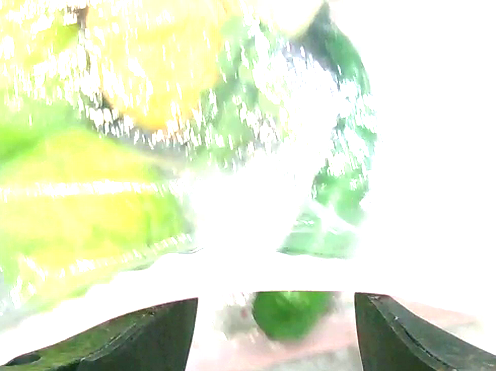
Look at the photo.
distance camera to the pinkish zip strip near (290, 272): 17 cm
